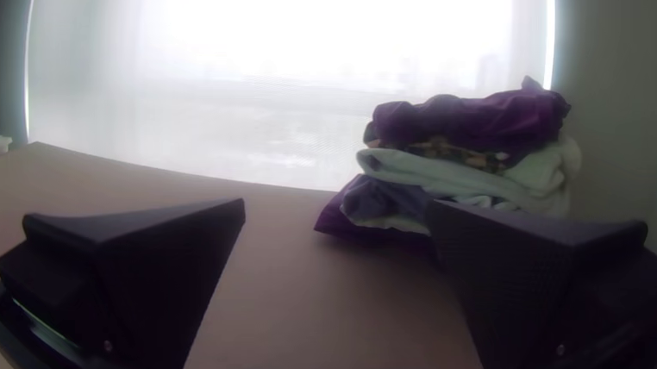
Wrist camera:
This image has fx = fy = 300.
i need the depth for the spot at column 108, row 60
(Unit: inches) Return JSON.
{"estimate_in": 25}

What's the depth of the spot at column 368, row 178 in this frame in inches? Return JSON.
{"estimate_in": 14}

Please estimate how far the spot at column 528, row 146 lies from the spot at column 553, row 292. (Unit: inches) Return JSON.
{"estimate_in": 11}

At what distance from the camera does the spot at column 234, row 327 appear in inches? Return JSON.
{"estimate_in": 10}

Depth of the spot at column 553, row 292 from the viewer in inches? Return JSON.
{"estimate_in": 2}

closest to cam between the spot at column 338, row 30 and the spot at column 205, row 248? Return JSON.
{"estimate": "spot at column 205, row 248"}

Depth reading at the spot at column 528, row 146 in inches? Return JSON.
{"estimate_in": 10}

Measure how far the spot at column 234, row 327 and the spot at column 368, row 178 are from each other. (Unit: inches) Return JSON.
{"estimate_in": 9}

